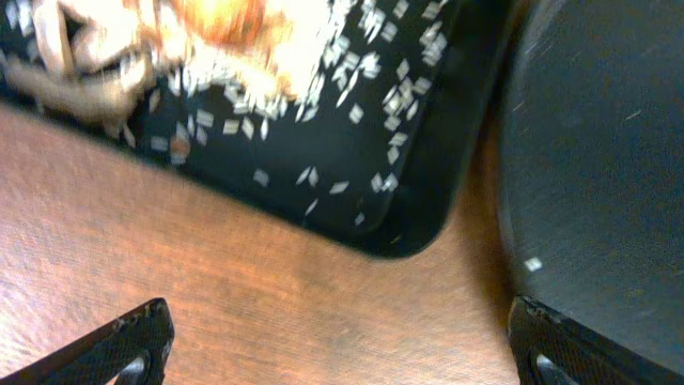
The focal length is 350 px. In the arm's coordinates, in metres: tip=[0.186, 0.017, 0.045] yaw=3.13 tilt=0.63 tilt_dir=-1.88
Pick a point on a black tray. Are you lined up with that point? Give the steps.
Black tray: pixel (340, 148)
Going straight down, the gripper lands at: (312, 288)
Error right in the picture: about 0.011 m
Error up in the picture: about 0.064 m
Picture right, in the arm's axes = (cos(yaw), sin(yaw)) = (cos(3.13), sin(3.13)) = (-1.000, 0.012)
Picture up, in the arm's axes = (-sin(yaw), cos(yaw)) = (-0.012, -1.000)
Move = error right * picture right + error up * picture up = 0.011 * (-1.000, 0.012) + 0.064 * (-0.012, -1.000) = (-0.012, -0.064) m
New position = tip + move = (0.186, 0.017) + (-0.012, -0.064) = (0.174, -0.047) m
Length of the move = sqrt((-0.012)^2 + (-0.064)^2) = 0.065 m
Lined up (within 0.02 m)? 0.065 >= 0.02, so no
